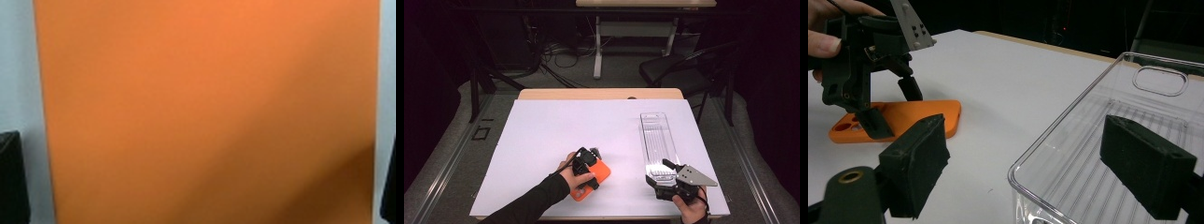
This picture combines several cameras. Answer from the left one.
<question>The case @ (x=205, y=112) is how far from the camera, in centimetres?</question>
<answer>About 8.3 centimetres.</answer>
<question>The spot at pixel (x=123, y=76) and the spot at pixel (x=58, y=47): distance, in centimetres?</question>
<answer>About 1.4 centimetres.</answer>
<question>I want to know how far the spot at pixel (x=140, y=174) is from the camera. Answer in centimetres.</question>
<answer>About 8.1 centimetres.</answer>
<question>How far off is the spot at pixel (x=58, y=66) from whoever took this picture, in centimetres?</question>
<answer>About 7.8 centimetres.</answer>
